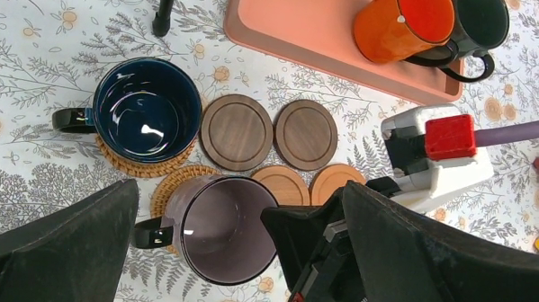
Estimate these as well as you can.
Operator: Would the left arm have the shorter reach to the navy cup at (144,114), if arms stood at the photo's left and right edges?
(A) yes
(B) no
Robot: (A) yes
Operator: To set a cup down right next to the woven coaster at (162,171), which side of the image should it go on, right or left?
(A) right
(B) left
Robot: (B) left
